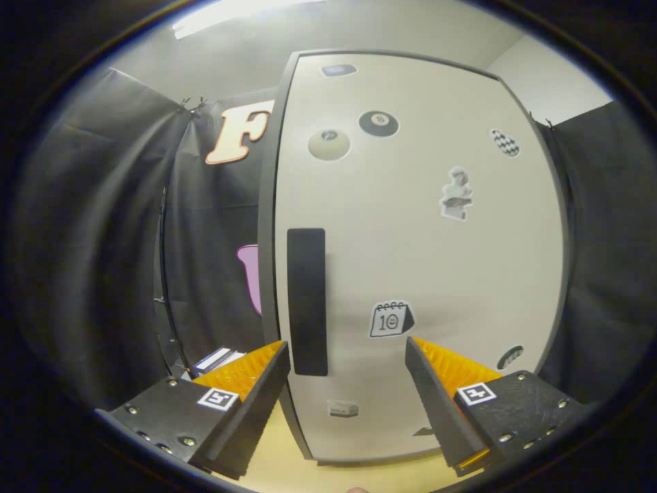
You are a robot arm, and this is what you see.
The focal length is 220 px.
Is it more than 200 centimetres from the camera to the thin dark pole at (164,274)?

No

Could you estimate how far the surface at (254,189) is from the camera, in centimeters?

~70.7 centimetres

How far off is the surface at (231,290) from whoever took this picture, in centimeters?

~68.7 centimetres

